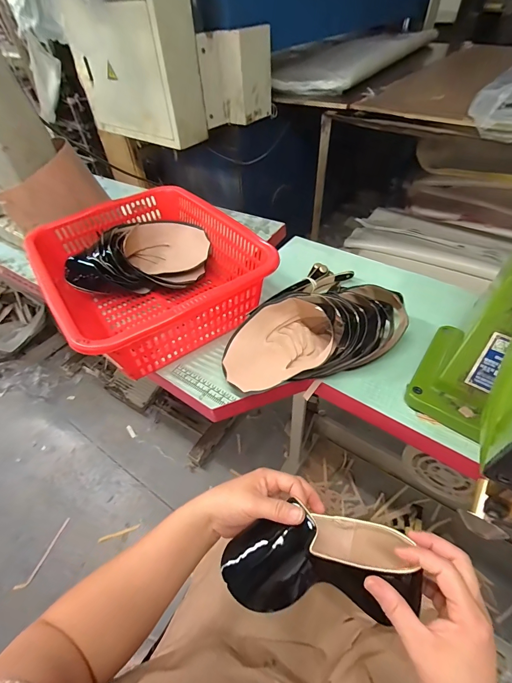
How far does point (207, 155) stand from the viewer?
127.9 centimetres

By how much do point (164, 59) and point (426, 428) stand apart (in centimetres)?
114.5

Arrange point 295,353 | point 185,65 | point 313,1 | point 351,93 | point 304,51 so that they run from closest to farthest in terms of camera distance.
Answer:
point 295,353 < point 185,65 < point 351,93 < point 313,1 < point 304,51

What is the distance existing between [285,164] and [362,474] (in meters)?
1.259

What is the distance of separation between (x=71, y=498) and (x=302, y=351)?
999 millimetres

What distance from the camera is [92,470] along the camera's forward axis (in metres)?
1.125

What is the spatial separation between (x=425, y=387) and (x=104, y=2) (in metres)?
1.182

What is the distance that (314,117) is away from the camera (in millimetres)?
1288

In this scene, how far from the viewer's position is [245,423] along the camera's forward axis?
1.238 m

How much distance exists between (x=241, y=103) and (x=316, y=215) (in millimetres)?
491

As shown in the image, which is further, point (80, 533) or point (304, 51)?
point (304, 51)

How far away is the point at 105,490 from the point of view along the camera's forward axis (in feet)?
3.580

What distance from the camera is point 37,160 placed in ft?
2.123

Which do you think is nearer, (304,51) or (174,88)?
(174,88)

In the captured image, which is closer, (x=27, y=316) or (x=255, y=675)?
(x=255, y=675)

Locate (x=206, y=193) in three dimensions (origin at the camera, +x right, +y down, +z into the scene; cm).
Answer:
(-22.4, -66.7, 146.2)

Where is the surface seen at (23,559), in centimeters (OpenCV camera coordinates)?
(-68.8, 64.4, 96.1)

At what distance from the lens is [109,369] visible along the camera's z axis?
1.378 m

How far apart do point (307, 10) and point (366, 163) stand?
2.690 feet

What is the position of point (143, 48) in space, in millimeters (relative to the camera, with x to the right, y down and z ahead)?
(-330, -857, 952)

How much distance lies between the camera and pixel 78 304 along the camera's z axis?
0.591 m

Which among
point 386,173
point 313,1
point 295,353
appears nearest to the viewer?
point 295,353

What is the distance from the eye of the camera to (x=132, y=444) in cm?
120.0
